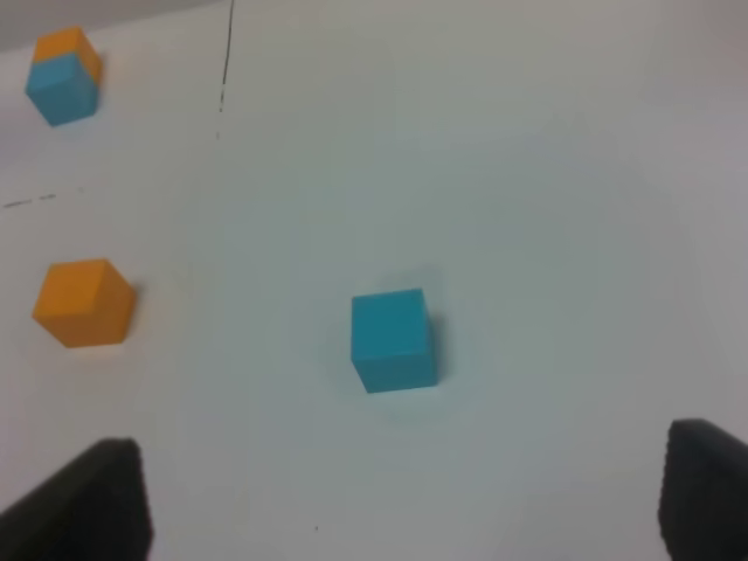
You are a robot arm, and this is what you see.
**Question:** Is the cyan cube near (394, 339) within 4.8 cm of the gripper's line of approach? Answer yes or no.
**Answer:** no

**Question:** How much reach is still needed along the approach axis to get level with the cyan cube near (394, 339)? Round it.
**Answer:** Roughly 23 cm ahead of the tips.

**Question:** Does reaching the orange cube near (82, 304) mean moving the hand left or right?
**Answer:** The orange cube near (82, 304)? left.

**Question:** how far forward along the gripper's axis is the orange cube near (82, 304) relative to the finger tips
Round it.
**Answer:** 30 cm forward.

